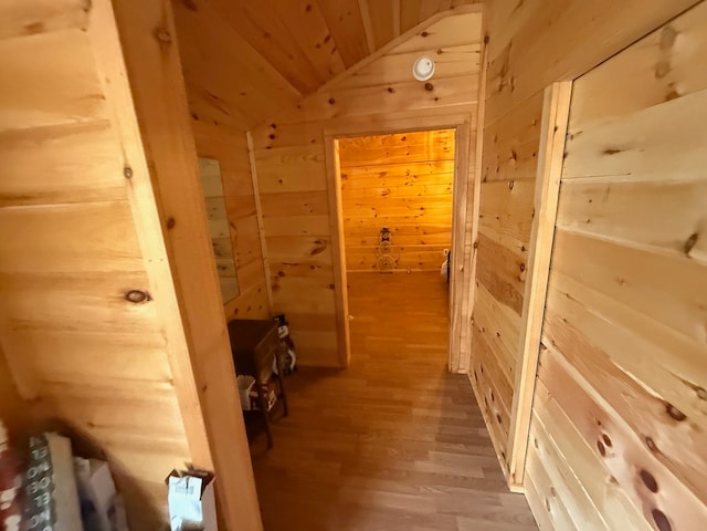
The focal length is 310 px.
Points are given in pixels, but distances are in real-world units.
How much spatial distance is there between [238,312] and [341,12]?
1745 mm

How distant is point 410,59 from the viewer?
191cm

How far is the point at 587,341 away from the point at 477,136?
1.46 metres

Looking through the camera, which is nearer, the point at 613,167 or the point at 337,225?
the point at 613,167

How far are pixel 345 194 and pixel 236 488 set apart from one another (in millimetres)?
4639

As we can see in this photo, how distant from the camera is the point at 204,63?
4.17ft

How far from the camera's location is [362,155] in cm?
492

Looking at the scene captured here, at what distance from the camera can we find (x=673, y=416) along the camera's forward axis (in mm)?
659

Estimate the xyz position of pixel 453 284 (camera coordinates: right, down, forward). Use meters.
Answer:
(0.74, 0.14, 2.27)

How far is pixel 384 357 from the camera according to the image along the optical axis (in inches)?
106

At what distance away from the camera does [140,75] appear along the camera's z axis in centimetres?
58

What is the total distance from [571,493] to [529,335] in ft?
1.77

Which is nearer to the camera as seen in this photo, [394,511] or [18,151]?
[18,151]

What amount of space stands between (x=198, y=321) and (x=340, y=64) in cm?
179

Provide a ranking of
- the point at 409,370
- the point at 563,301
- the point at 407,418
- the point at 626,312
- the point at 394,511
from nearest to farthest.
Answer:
1. the point at 626,312
2. the point at 563,301
3. the point at 394,511
4. the point at 407,418
5. the point at 409,370

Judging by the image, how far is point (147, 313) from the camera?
2.34 feet

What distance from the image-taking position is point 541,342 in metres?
1.23

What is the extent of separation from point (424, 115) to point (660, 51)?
55.2 inches

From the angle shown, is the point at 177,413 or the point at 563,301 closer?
the point at 177,413

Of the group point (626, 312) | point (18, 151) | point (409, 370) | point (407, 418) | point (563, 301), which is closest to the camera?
point (18, 151)

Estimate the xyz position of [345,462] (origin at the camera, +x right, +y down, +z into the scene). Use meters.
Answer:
(-0.05, 1.10, 1.72)

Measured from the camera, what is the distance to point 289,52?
4.84 ft

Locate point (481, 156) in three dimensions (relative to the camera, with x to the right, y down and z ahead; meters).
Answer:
(0.81, -0.69, 1.96)
